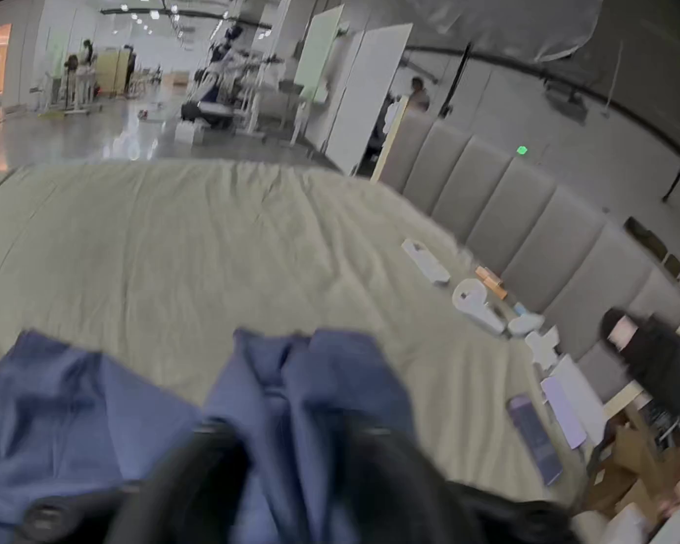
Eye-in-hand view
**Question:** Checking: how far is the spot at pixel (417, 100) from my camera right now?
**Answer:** 3.69 m

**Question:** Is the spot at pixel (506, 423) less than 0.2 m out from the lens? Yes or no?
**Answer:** No

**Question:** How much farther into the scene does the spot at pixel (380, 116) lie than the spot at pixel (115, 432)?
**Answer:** 2.27 m

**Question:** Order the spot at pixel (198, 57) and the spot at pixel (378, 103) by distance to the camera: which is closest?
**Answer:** The spot at pixel (378, 103)

